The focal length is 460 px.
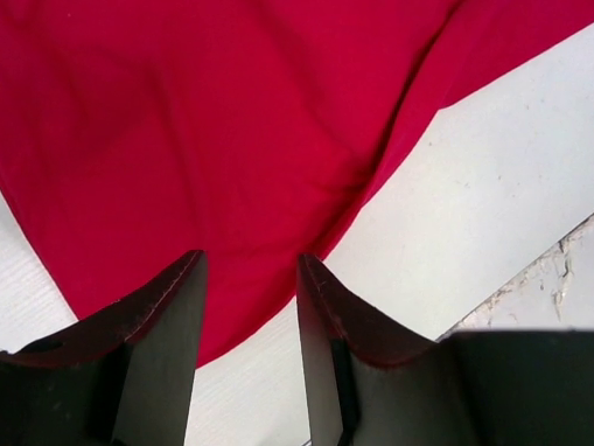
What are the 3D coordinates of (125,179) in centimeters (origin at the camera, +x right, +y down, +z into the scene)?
(-10.0, -2.5, 25.8)

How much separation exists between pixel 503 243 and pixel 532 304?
0.090 metres

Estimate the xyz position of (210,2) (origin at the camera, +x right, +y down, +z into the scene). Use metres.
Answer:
(-0.048, -0.123, 0.247)

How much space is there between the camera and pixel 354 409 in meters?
0.062

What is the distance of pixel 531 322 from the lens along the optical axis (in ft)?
1.550

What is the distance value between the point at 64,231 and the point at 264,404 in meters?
0.205

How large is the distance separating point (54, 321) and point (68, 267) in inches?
1.49

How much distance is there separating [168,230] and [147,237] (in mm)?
13

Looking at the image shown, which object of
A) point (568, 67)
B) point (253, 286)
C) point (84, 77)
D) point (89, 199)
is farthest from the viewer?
point (568, 67)

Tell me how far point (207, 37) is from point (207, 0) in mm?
20

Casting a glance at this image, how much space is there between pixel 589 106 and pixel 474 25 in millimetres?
163

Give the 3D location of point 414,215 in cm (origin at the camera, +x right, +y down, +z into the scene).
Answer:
(9.2, -0.6, 36.4)

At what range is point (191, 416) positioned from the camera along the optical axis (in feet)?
1.101

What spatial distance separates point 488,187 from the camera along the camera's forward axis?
38.8 cm

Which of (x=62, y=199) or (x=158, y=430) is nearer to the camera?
(x=158, y=430)

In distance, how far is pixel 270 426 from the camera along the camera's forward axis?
0.372 meters

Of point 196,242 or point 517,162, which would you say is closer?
point 196,242

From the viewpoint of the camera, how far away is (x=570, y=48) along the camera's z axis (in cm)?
37.7

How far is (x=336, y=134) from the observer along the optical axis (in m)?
0.307

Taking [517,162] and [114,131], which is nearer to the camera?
[114,131]

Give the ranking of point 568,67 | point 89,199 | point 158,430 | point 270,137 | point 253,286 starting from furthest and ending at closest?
1. point 568,67
2. point 253,286
3. point 270,137
4. point 89,199
5. point 158,430

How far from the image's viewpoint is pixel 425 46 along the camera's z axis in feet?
1.029

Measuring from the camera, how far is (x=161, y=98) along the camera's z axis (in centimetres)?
25.2
